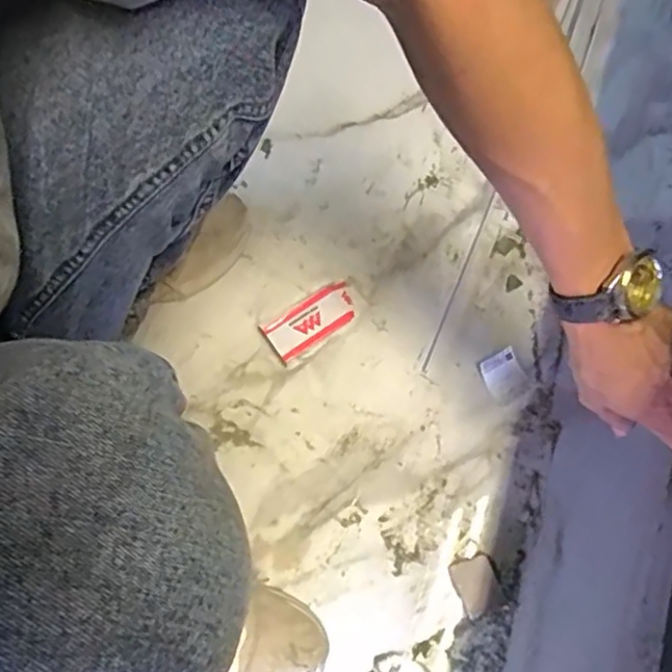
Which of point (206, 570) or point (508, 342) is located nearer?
point (206, 570)

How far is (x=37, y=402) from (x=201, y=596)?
0.227 feet

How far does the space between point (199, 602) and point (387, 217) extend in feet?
1.888

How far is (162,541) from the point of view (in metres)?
0.168

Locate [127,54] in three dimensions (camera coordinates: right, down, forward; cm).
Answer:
(-9.1, -12.2, 28.0)

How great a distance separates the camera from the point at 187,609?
17.4cm

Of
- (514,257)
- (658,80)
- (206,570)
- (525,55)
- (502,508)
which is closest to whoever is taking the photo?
(206,570)

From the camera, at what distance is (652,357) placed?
414mm

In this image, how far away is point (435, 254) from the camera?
694 mm

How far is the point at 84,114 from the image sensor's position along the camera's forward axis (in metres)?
0.296

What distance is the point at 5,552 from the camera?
148 millimetres

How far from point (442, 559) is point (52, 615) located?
0.491m

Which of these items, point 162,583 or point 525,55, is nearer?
point 162,583

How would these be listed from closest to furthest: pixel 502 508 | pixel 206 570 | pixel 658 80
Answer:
pixel 206 570
pixel 502 508
pixel 658 80

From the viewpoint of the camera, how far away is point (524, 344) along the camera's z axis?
0.657 m

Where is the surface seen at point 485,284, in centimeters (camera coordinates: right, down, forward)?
(15.8, -5.4, 68.0)

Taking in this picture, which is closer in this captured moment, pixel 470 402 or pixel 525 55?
pixel 525 55

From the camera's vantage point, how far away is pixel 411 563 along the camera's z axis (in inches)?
23.24

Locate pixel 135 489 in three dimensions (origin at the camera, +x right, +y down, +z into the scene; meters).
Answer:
(-0.052, 0.040, 0.166)

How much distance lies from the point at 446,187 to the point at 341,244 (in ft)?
0.450

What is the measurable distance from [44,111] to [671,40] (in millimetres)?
782

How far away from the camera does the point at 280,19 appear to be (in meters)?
0.289
